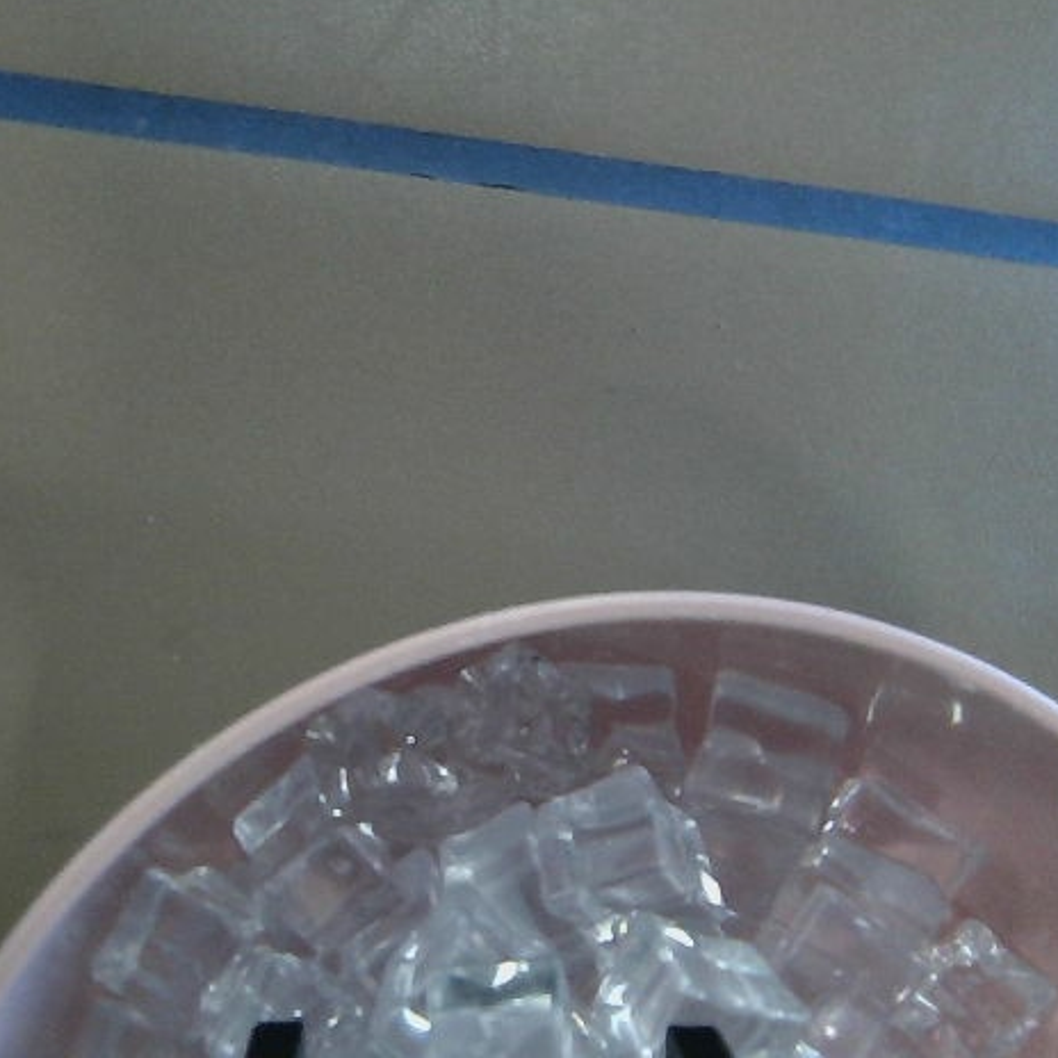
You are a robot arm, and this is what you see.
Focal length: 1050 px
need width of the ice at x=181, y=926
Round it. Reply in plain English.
2 cm or so.

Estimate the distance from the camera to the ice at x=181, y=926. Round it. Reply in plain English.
Roughly 18 cm.

